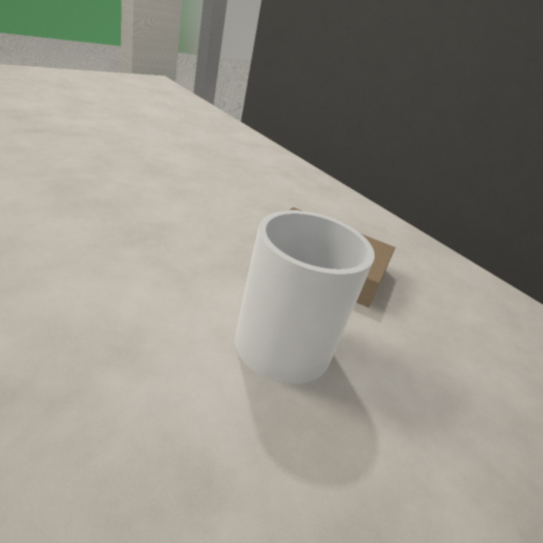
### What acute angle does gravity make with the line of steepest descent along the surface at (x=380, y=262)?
90°.

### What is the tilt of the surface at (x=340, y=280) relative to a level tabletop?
90°.

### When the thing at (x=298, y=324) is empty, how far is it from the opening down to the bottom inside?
0.086 meters.

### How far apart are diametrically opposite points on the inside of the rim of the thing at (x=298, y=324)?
0.062 meters.

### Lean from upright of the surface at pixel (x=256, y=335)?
1°.

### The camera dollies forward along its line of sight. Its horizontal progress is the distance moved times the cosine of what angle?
33°.

